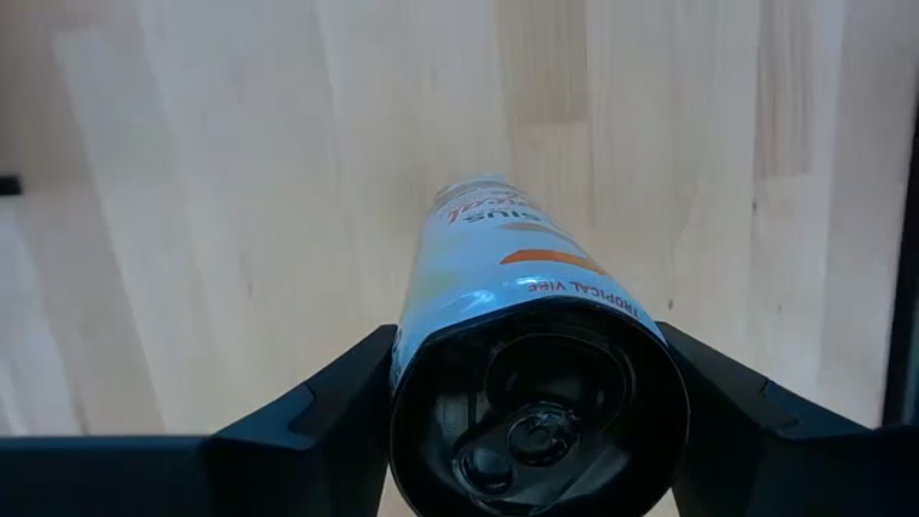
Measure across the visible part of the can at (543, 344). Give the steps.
Actual size ≈ 5.0 cm
Opposite edges: (394, 346), (666, 344)
Size in pixels = √((666 − 394)² + (346 − 344)²) = 272 px
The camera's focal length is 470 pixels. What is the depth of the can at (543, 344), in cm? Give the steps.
Depth = focal length × actual size ÷ size in pixels = 470 × 5.0 ÷ 272 = 8.6 cm
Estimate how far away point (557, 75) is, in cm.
25.3
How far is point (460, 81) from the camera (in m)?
0.252
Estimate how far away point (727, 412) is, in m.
0.070
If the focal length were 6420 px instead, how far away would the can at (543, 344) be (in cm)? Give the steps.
Depth = focal length × actual size ÷ size in pixels = 6420 × 5.0 ÷ 272 = 118.0 cm
